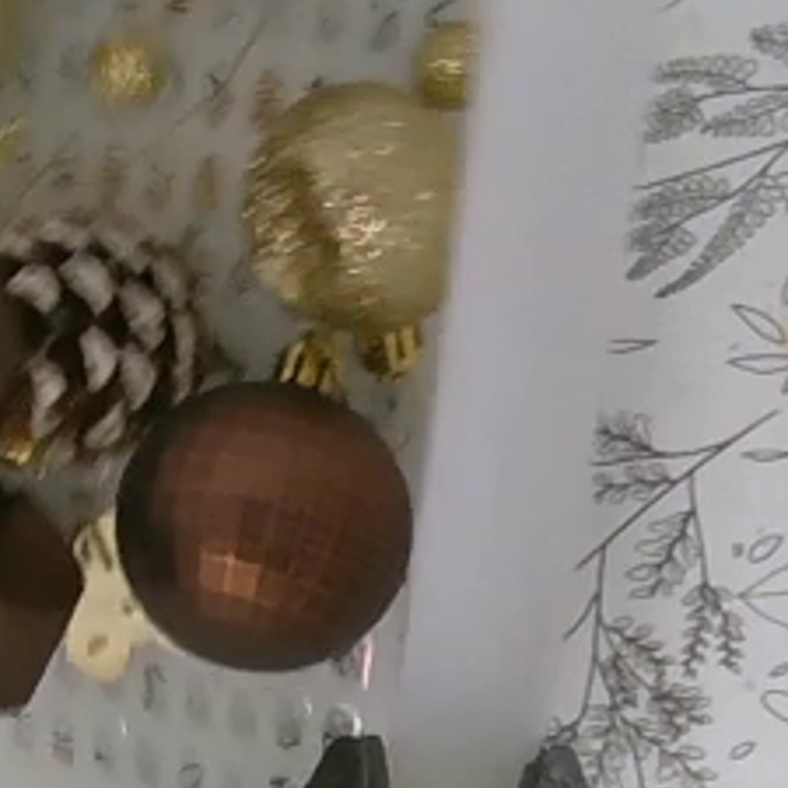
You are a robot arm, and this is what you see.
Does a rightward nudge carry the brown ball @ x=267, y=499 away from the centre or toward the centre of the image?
toward the centre
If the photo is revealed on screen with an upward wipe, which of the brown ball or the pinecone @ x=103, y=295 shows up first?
the brown ball
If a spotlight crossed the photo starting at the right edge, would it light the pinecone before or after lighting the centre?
after
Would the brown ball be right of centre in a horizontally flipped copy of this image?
yes
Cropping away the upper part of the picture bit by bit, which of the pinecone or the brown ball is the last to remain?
the brown ball
